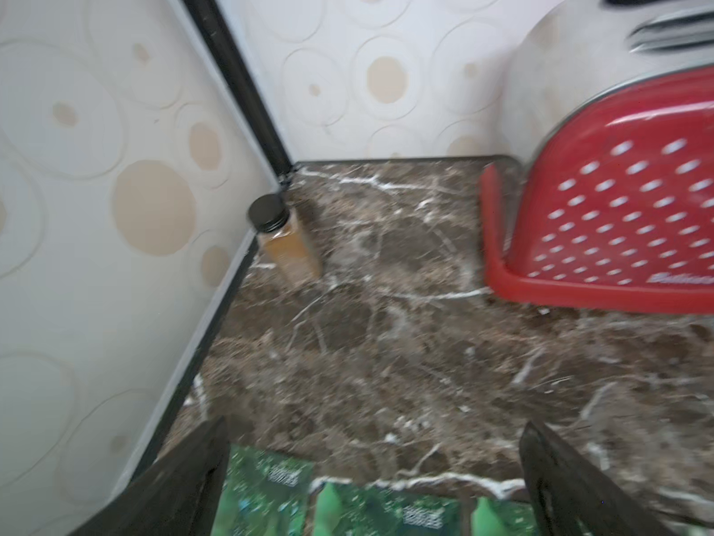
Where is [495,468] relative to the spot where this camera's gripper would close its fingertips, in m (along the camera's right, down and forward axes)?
(0.105, 0.099, 0.138)

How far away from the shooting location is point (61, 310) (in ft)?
0.957

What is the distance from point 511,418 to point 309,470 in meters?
0.179

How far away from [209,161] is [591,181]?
0.448 m

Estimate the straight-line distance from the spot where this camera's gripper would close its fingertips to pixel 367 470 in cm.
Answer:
19.5

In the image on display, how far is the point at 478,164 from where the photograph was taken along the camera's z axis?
425mm

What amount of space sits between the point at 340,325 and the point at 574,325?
9.19 inches

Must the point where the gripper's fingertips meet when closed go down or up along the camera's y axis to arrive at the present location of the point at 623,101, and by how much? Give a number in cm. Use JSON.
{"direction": "up", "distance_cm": 13.6}

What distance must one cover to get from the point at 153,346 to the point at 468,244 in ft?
1.304

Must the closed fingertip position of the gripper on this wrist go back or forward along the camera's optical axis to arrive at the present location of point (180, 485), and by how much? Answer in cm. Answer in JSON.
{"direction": "back", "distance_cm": 1.9}

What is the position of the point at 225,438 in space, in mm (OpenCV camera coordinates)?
(-42, 51, 98)

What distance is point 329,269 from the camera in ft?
1.264

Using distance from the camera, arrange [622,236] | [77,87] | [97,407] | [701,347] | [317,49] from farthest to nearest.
[317,49], [97,407], [77,87], [701,347], [622,236]

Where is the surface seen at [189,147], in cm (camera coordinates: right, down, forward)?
(-21.9, -14.9, 40.7)

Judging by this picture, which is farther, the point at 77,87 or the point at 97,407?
the point at 97,407

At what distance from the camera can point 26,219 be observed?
10.45 inches

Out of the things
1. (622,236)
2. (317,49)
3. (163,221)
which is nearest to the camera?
(622,236)

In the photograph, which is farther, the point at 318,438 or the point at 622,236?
the point at 318,438

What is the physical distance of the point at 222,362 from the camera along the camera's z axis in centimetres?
34.8

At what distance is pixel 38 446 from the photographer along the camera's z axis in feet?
0.925

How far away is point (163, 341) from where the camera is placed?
39.0 centimetres

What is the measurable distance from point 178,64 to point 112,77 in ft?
0.297

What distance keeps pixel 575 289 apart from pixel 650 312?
81 mm

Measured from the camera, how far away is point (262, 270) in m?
0.411

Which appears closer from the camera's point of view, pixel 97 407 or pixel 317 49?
pixel 97 407

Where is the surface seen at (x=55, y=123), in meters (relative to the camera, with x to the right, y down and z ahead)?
(-0.267, -0.120, 0.279)

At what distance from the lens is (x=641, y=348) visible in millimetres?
251
